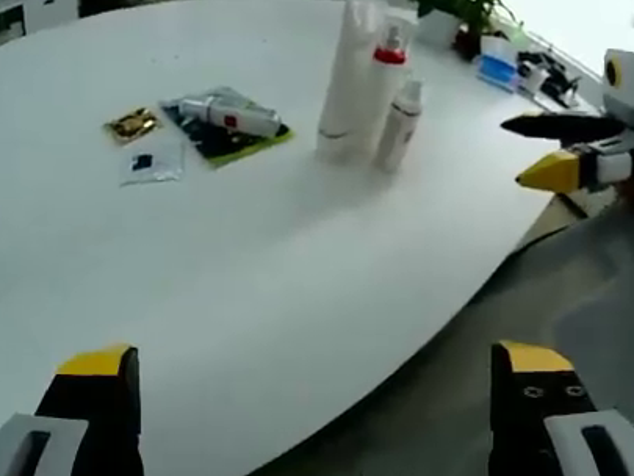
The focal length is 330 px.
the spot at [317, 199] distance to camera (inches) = 12.8
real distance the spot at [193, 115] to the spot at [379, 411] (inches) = 14.2
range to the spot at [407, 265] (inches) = 11.5
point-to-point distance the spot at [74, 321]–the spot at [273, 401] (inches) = 6.1
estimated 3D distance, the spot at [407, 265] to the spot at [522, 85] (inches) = 37.5
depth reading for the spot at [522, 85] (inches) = 33.1
